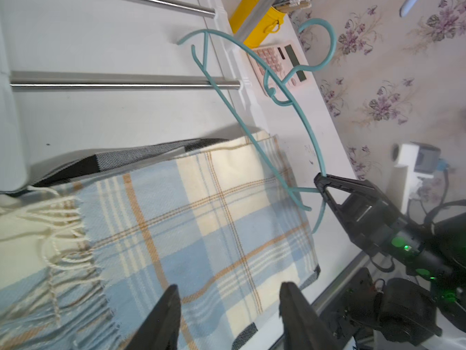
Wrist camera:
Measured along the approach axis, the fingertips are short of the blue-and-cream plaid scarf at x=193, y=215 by 0.207 m.
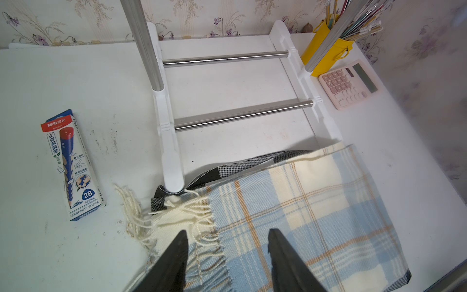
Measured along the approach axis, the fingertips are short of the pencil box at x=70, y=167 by 0.175 m.
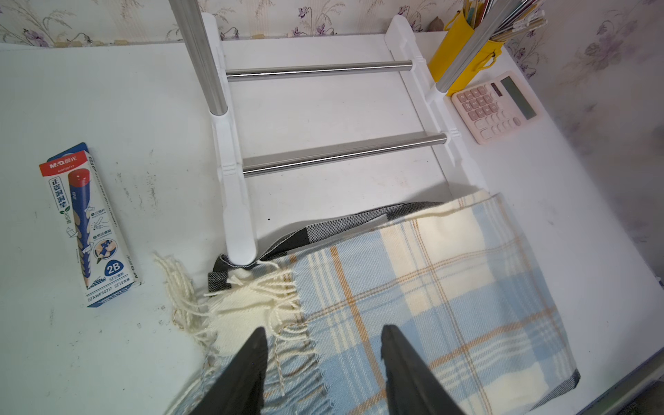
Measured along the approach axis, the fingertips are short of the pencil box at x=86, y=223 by 0.172 m.
